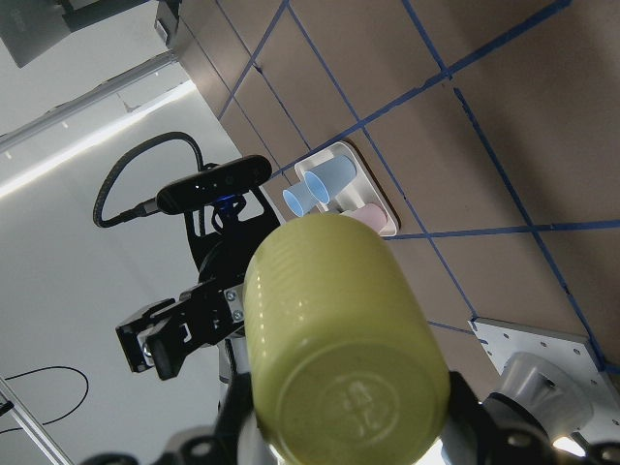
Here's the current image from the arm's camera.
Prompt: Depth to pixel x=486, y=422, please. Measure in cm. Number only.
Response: 11.8

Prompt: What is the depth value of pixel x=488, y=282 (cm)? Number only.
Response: 76.4

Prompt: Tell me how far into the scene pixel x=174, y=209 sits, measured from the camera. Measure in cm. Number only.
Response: 31.9

